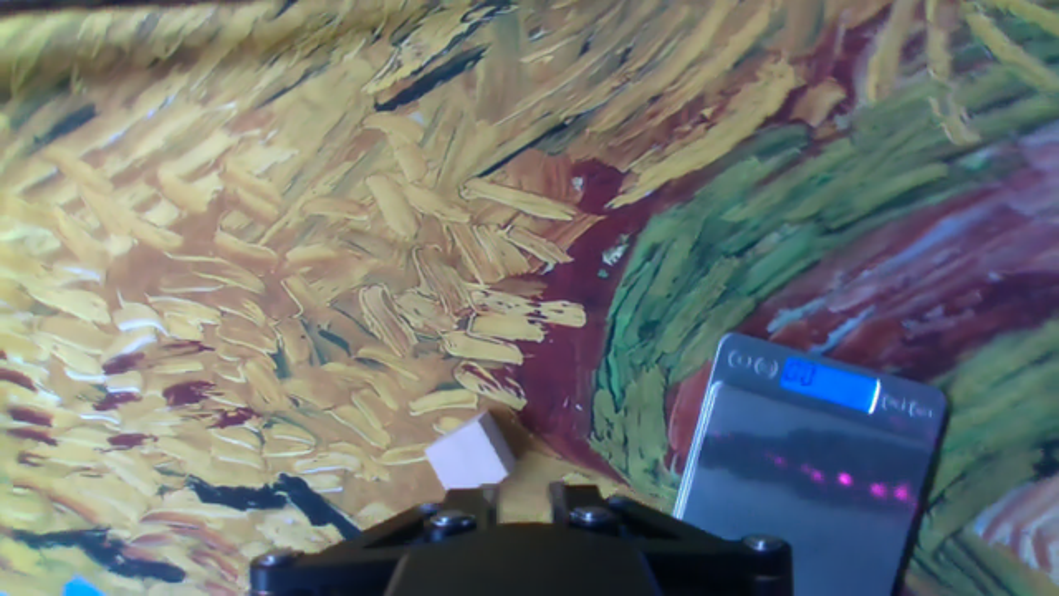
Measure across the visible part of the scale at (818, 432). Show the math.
Physical span ≈ 10.5 cm
Edge pixels: (693, 444), (920, 506)
Apparent span = √((920 − 693)² + (506 − 444)²) = 235 px
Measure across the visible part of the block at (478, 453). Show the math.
Physical span ≈ 3.5 cm
Edge pixels: (437, 476), (504, 440)
Apparent span = √((504 − 437)² + (476 − 440)²) = 76 px
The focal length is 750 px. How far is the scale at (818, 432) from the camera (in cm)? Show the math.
Depth = focal length × physical span ÷ apparent span = 750 × 10.5 ÷ 235 = 33.5 cm
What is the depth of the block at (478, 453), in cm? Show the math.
Depth = focal length × physical span ÷ apparent span = 750 × 3.5 ÷ 76 = 34.5 cm
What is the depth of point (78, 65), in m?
0.40
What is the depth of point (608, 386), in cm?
36.8
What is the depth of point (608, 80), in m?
0.37
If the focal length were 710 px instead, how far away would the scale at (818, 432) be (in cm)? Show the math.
Depth = focal length × physical span ÷ apparent span = 710 × 10.5 ÷ 235 = 31.7 cm
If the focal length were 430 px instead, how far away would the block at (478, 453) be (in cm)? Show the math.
Depth = focal length × physical span ÷ apparent span = 430 × 3.5 ÷ 76 = 19.8 cm
